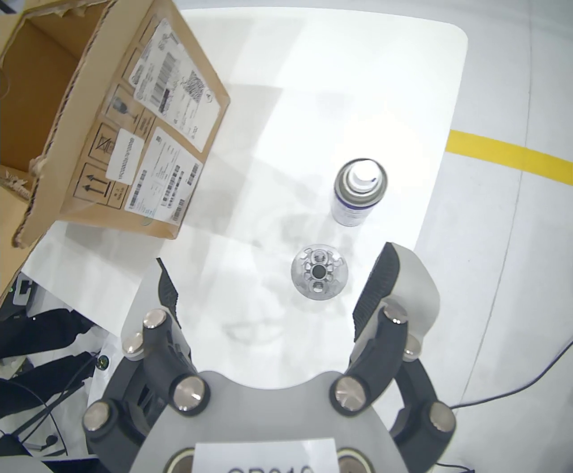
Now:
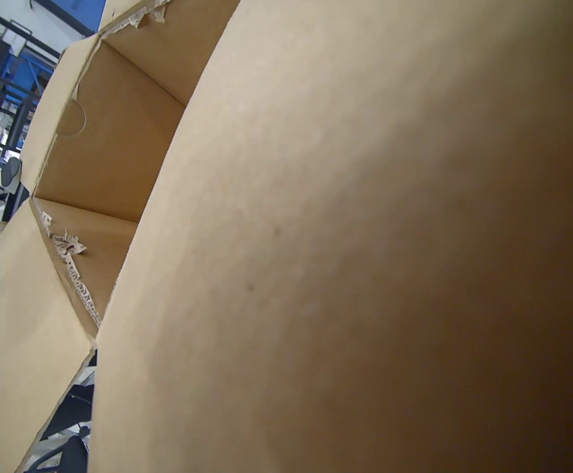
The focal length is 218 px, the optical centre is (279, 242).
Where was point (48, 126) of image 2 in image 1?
out of view
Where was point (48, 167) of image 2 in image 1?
out of view
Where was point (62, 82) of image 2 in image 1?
out of view
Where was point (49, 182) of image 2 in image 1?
out of view
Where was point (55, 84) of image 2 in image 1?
out of view
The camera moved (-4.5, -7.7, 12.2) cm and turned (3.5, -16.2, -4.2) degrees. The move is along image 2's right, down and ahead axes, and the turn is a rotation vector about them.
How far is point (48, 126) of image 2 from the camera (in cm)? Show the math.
Match in image 1: out of view, so can't triangulate
Estimated depth ~ 26.3 cm
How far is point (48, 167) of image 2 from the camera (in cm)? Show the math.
Match in image 1: out of view, so can't triangulate
Estimated depth ~ 26.1 cm
